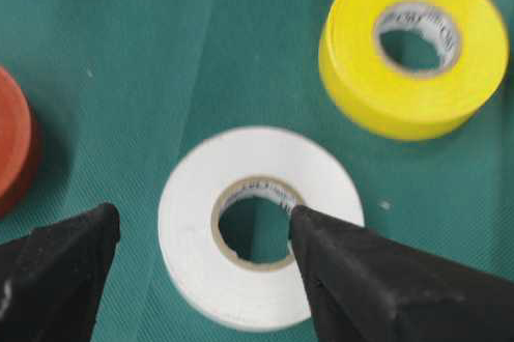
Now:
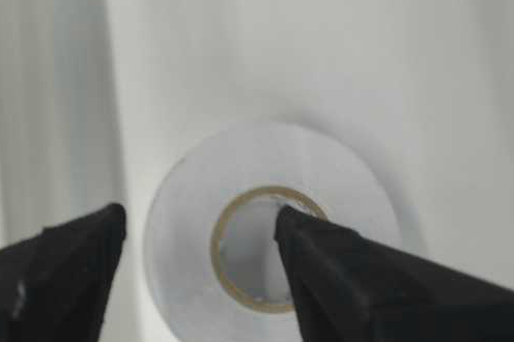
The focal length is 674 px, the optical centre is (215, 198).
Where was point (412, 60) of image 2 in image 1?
out of view
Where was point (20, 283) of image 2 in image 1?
on the gripper
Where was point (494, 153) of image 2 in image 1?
out of view
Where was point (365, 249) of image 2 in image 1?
on the gripper
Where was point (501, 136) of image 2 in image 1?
out of view
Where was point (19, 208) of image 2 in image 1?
out of view
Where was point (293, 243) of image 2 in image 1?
on the gripper
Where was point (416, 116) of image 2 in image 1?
out of view
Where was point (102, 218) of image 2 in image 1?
on the gripper
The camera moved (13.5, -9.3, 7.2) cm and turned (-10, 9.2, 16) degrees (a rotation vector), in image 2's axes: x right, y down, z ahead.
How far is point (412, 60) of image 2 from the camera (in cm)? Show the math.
Same point in image 1: out of view, so can't triangulate
Depth ≈ 23.2 cm
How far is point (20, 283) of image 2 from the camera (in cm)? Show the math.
Same point in image 1: it moves with the camera, so can't triangulate
Depth ≈ 9.8 cm
